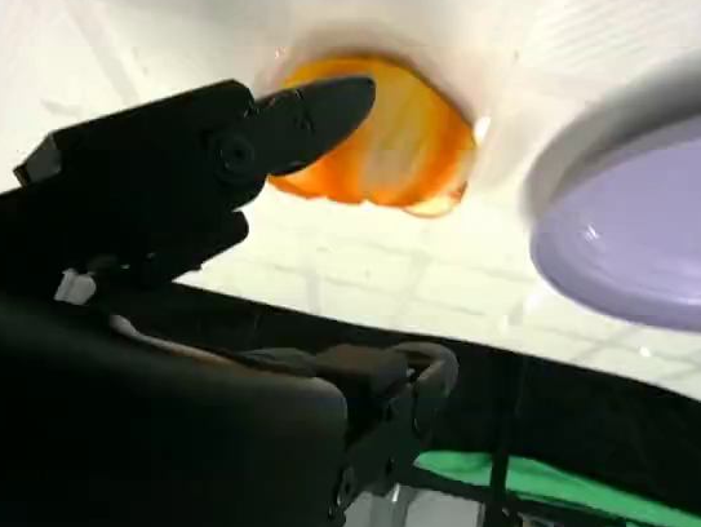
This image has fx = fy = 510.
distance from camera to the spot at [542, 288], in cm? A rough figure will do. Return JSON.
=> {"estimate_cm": 37}
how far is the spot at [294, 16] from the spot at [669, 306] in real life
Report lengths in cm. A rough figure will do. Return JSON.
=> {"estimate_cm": 27}
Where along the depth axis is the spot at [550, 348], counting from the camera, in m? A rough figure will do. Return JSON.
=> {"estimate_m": 0.48}
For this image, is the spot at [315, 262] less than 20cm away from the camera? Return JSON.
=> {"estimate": false}
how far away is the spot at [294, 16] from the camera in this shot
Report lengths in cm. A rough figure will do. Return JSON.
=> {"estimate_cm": 20}
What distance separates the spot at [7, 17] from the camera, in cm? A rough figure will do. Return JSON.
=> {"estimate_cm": 24}
